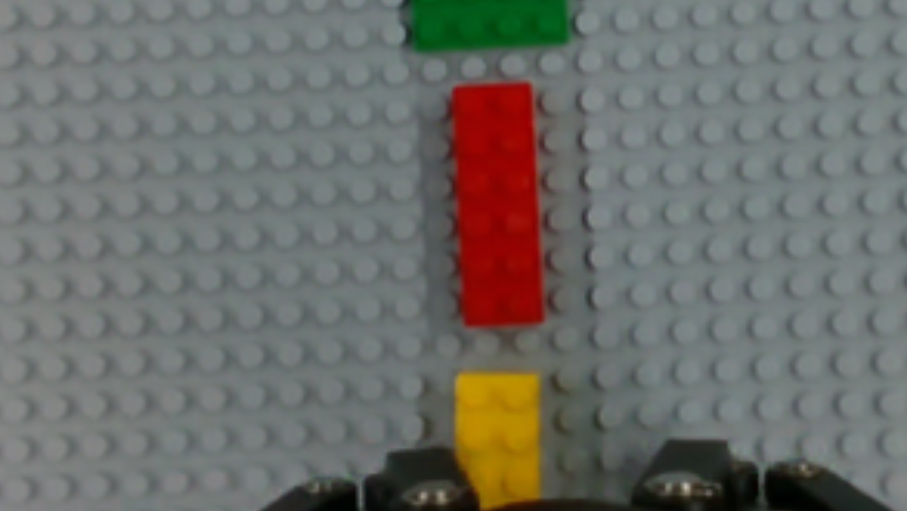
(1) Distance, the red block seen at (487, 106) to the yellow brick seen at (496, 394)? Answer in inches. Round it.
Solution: 2 inches or so.
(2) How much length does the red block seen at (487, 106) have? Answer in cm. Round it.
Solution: It's 5 centimeters long.
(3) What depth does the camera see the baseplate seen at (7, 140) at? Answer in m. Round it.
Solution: Estimated at 0.28 meters.
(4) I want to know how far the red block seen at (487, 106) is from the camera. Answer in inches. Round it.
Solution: Roughly 11 inches.
